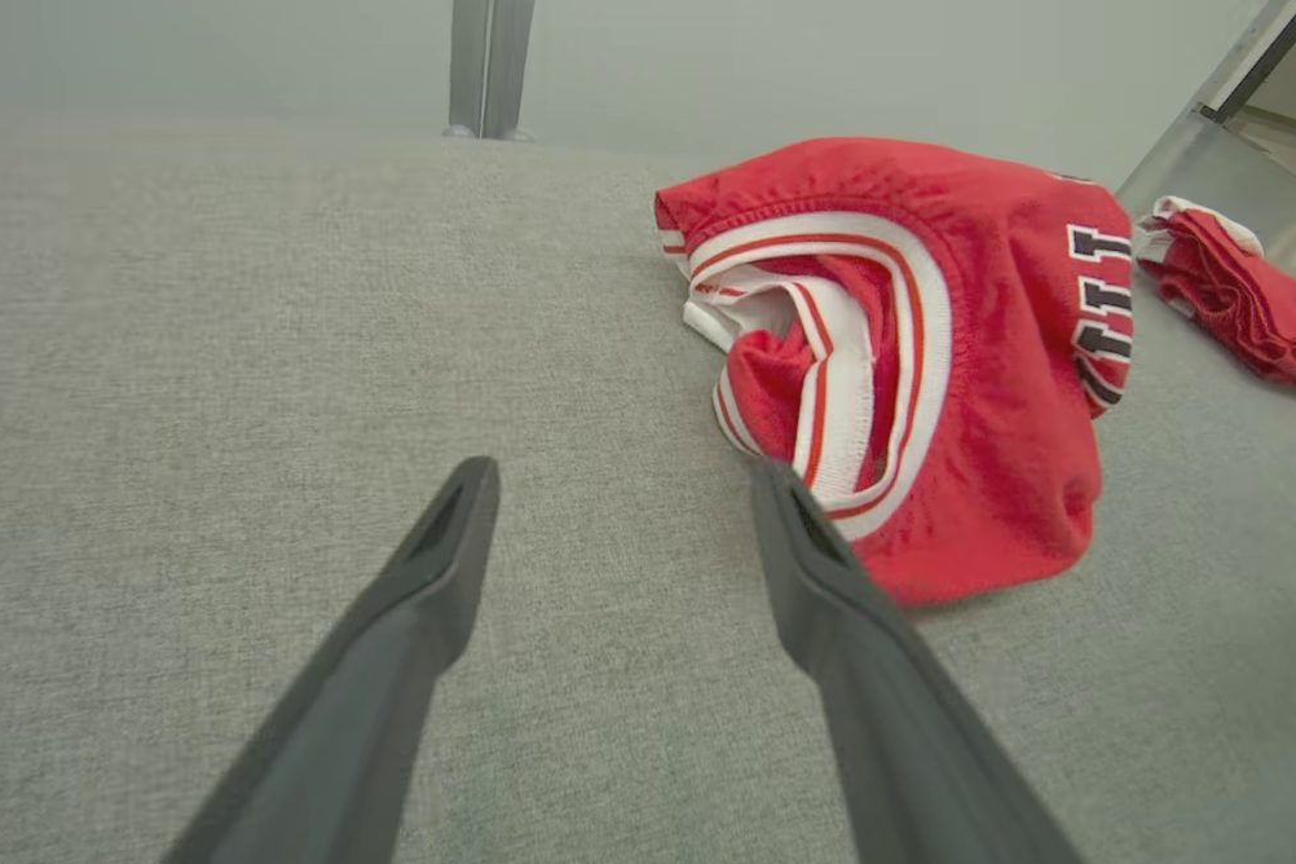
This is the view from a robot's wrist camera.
The garment seen at (902, 267) has a width of 0.144 meters.
The image puts the garment seen at (902, 267) at a depth of 0.217 meters.
